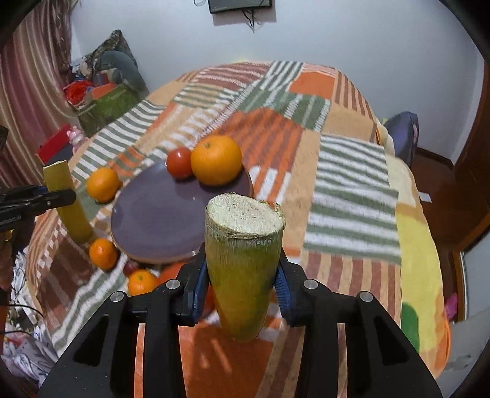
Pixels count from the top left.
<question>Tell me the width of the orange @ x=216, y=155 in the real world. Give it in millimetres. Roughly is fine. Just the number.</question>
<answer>63</answer>
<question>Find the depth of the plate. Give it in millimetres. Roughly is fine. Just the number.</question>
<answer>222</answer>
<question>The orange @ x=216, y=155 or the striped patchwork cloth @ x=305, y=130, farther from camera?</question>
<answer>striped patchwork cloth</answer>
